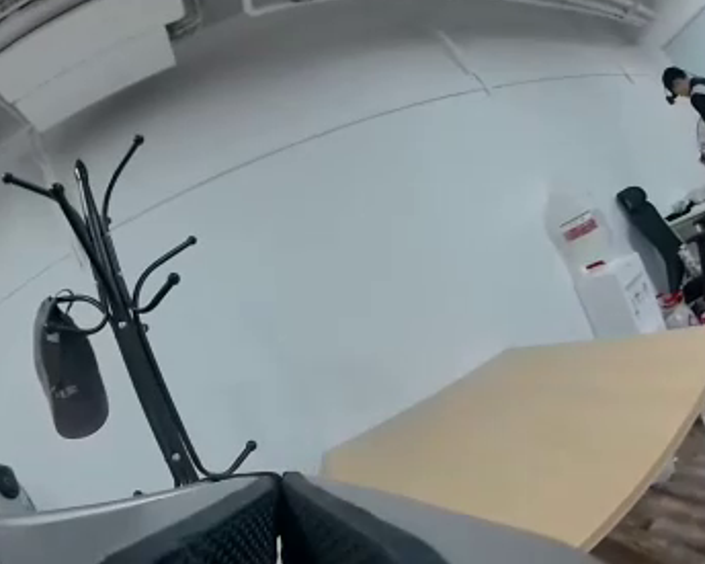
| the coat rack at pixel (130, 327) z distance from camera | 0.45 m. |
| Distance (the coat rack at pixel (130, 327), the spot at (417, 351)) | 1.23 m. |
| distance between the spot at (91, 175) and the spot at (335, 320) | 1.59 m. |
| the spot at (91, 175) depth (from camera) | 1.34 m. |
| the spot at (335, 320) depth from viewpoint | 1.40 m. |
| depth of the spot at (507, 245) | 1.71 m. |
